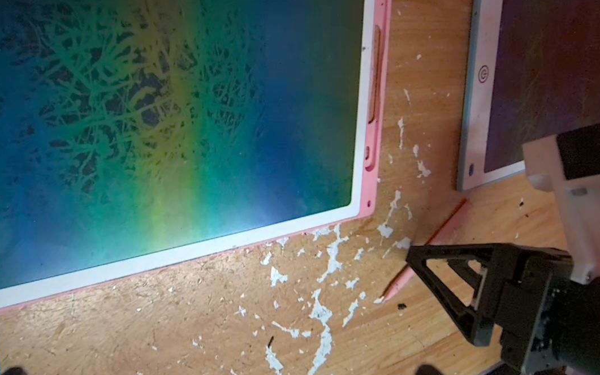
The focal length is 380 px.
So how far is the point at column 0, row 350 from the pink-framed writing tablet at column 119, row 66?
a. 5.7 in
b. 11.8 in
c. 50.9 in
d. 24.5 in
a
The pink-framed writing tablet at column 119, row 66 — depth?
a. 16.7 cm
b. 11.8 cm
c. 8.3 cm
a
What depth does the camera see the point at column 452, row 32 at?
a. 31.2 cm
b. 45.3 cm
a
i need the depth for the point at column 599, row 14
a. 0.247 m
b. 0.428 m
b
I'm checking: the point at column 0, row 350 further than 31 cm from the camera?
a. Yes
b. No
b
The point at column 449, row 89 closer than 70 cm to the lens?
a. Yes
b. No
a
